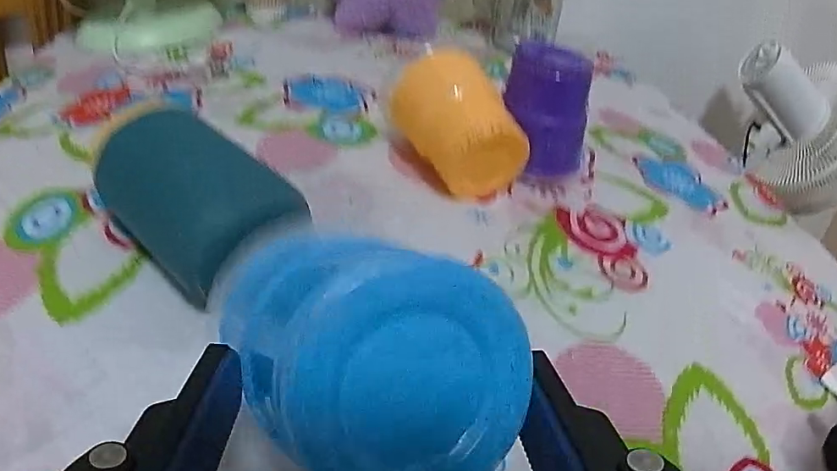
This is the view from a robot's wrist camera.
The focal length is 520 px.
Would moving the gripper rightward in the image take it from the light blue cup at (388, 362) toward the purple cup at (547, 80)?
=> Yes.
Using pixel coordinates with the origin at the top-left corner, does the light blue cup at (388, 362) have a larger x value than the purple cup at (547, 80)?
=> No.
With image rows numbered from the top starting at zero, is the row number of the light blue cup at (388, 362) larger than that of the orange cup at (448, 111)?
=> Yes.
